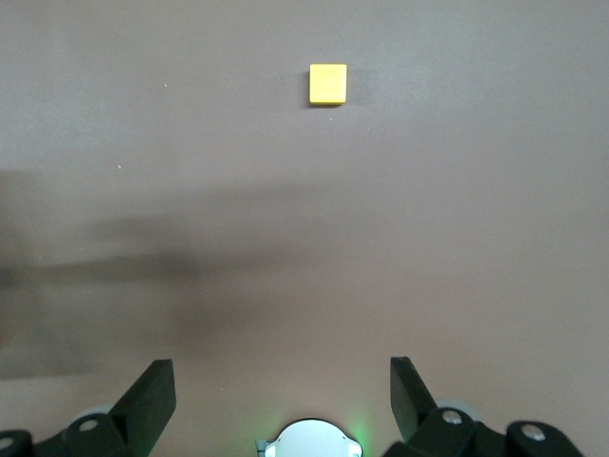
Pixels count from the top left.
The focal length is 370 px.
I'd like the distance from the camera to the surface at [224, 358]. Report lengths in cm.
roughly 68.1 cm
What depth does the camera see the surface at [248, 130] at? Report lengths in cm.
roughly 56.9 cm
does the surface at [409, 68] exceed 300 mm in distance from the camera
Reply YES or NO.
YES
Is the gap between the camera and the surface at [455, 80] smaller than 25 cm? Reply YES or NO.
NO
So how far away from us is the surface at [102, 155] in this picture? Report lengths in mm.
roughly 588 mm
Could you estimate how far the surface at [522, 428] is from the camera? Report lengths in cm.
roughly 9.8 cm
